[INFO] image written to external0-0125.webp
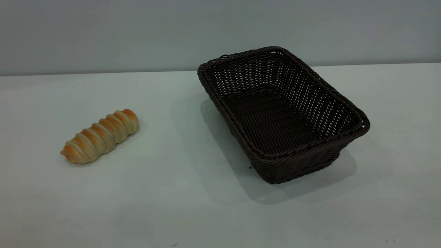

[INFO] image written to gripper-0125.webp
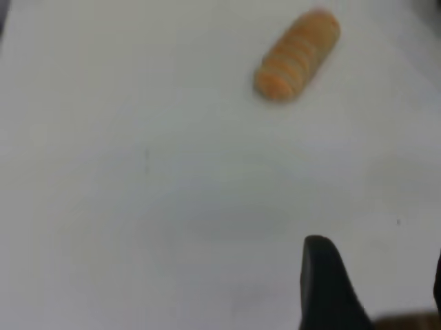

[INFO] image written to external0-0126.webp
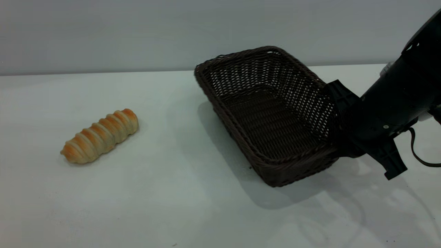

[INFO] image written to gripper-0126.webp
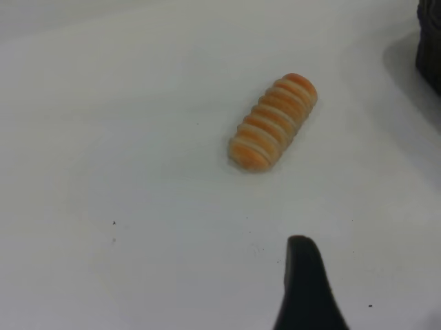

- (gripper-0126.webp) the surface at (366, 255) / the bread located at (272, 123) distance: 19 centimetres.
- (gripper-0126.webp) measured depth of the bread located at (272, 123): 51 centimetres.
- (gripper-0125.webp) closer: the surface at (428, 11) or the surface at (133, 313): The surface at (133, 313).
